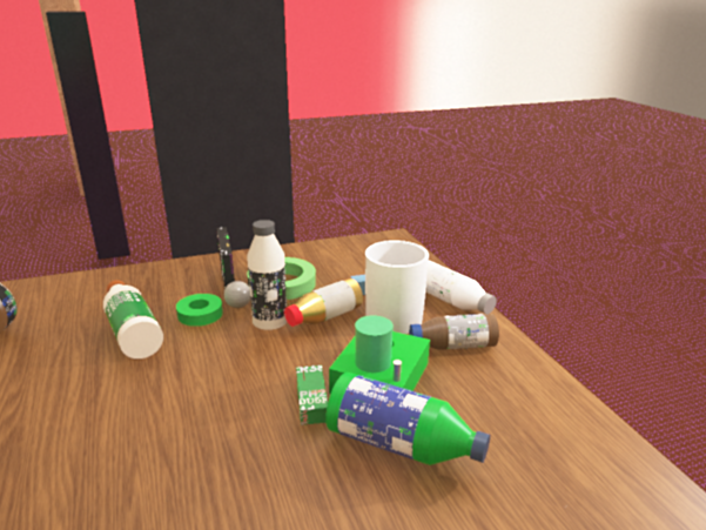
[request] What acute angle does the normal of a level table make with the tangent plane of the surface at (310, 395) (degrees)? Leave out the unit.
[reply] 90
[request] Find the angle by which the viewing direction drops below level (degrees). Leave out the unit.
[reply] 26
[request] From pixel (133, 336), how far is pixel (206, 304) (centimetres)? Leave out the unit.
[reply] 15
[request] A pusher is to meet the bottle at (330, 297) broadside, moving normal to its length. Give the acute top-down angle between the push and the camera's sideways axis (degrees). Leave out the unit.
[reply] 51
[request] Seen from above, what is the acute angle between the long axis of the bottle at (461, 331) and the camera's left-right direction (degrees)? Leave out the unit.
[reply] 7
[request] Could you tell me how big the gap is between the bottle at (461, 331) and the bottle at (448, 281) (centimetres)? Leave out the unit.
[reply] 4
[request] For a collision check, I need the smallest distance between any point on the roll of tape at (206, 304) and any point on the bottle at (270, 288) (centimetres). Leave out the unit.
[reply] 5
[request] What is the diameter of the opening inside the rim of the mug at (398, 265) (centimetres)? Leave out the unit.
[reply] 8
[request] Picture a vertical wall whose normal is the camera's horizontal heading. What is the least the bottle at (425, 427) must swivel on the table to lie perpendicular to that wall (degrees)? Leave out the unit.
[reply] 64
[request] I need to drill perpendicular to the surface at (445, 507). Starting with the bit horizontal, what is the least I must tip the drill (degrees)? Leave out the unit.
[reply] 90
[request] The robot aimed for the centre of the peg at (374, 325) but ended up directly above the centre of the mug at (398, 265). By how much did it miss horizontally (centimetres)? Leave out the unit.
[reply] 17
